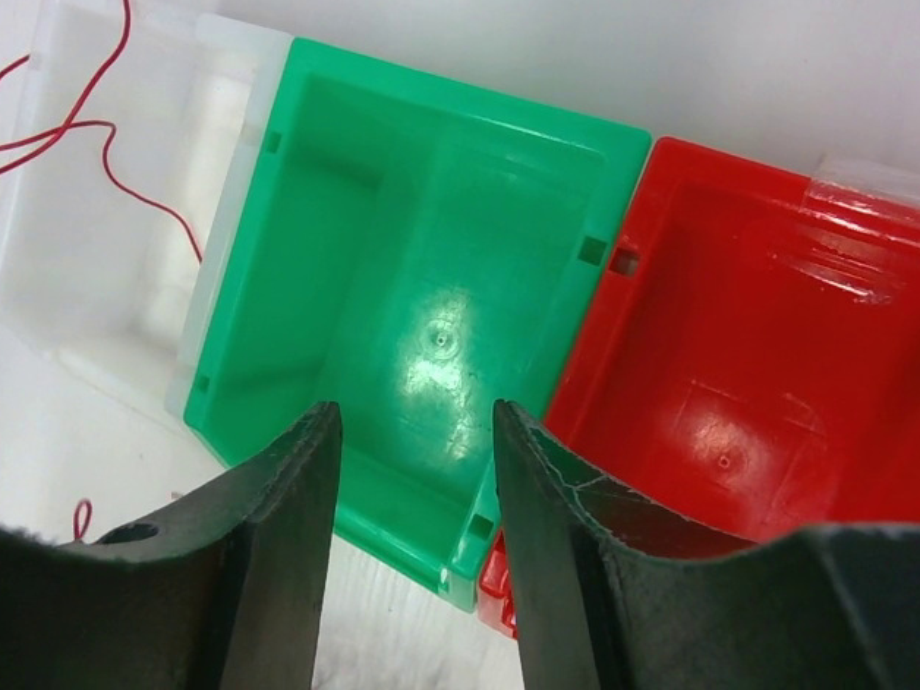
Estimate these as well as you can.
Relative to the hand, does the red plastic tray @ (800, 386) fall on the left or right?
a. left b. right
b
from the fingertips, is the green tray @ (438, 198) under 22 centimeters away
a. No b. Yes
b
Is the red plastic tray @ (800, 386) still farther away than 2.1 centimeters along the line the tool tip is pointing?
a. No b. Yes
b
